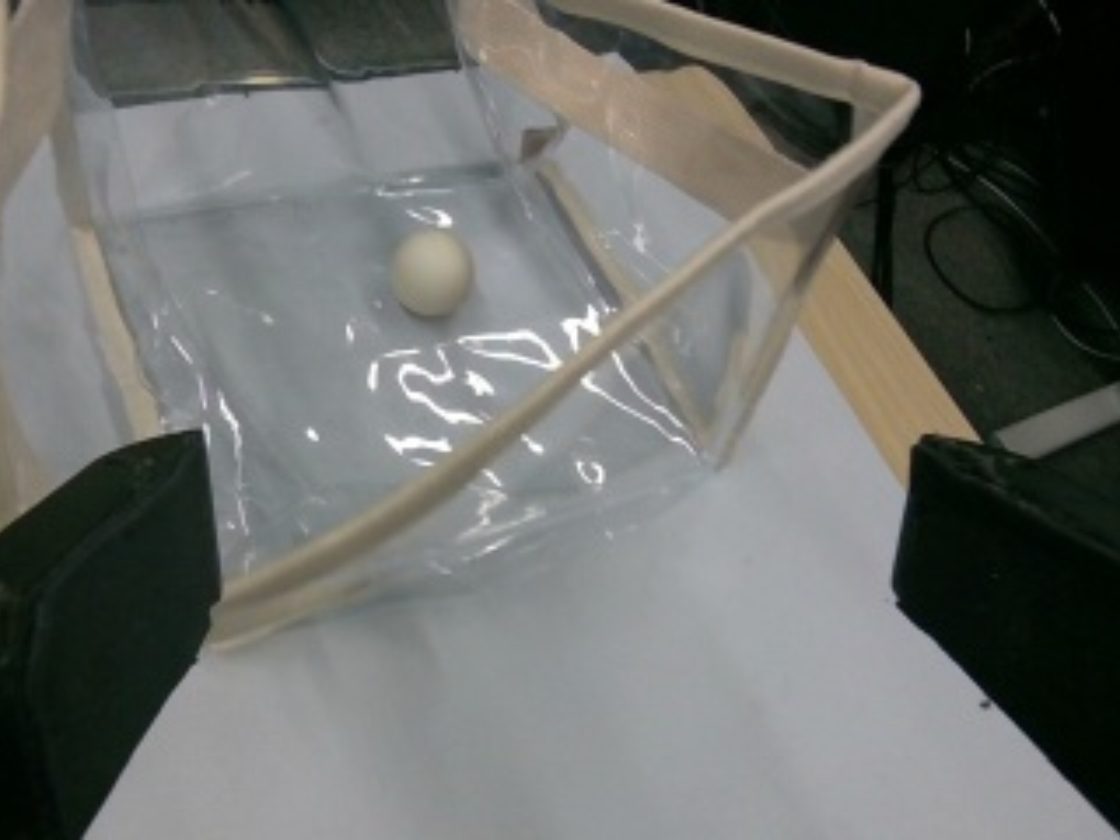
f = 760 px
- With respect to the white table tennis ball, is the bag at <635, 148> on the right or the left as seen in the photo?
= right
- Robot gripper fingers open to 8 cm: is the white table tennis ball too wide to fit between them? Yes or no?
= no
